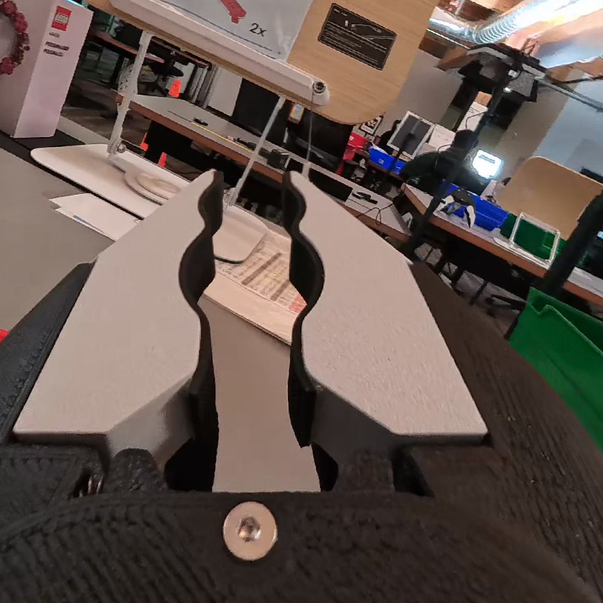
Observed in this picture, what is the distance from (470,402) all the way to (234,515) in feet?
0.127

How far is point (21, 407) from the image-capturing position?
0.221ft

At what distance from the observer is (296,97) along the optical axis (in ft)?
1.296

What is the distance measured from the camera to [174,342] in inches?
3.09

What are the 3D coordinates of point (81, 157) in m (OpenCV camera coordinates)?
(-0.226, -0.149, 0.426)

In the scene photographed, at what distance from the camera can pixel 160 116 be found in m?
1.522

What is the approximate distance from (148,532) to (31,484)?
0.062 ft

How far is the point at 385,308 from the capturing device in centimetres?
8.8

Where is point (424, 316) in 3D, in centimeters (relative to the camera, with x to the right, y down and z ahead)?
(2.2, 0.2, 8.7)

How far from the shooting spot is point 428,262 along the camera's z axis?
141.31 inches

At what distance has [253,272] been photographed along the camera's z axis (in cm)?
39.8

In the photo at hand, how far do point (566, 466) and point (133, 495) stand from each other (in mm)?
56

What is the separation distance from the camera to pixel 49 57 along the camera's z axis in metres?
0.373

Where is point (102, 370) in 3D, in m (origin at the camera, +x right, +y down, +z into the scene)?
(-0.032, 0.010, 0.073)

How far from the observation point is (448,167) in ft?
10.632
